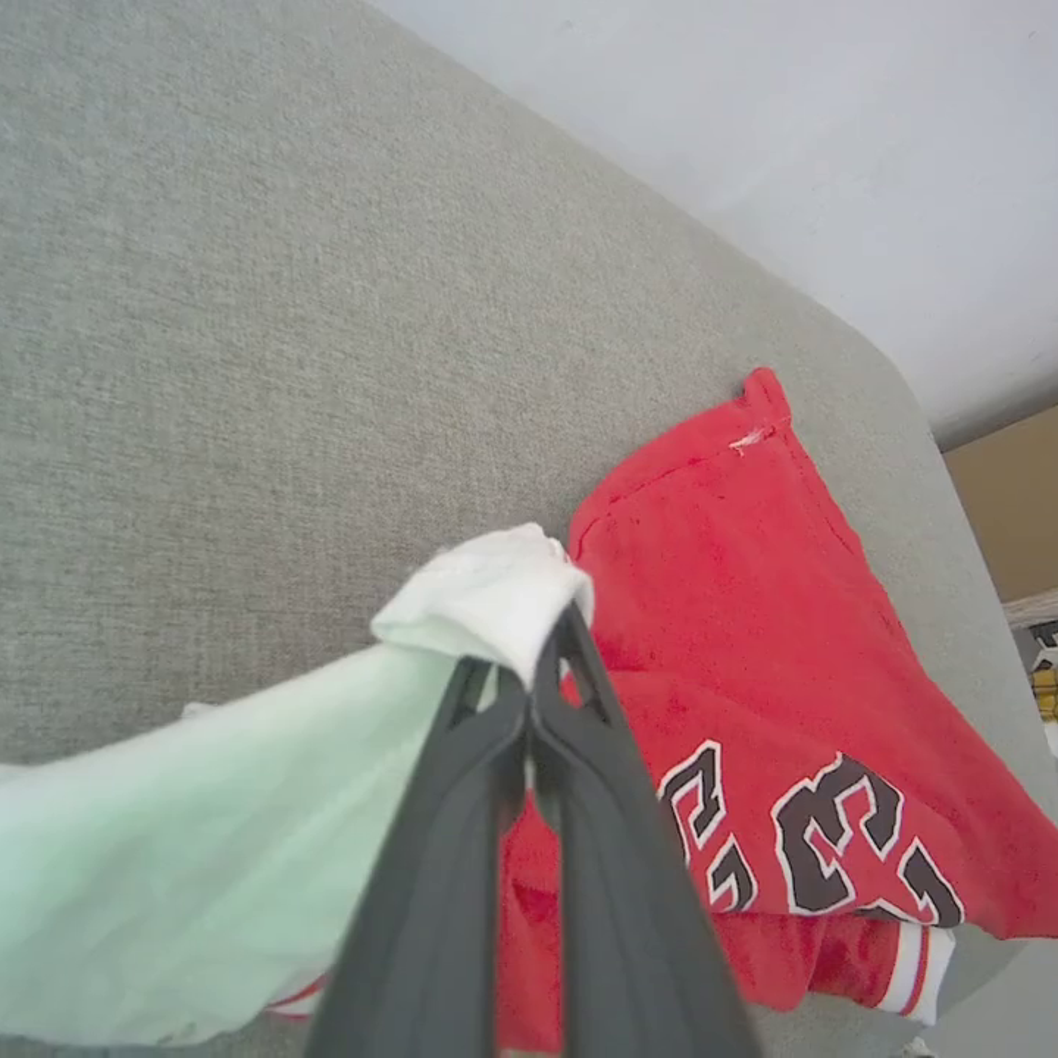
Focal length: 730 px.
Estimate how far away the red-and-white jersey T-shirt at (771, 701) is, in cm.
28.0
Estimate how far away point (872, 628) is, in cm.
34.4
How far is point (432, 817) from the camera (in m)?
0.07
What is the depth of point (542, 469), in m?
0.25
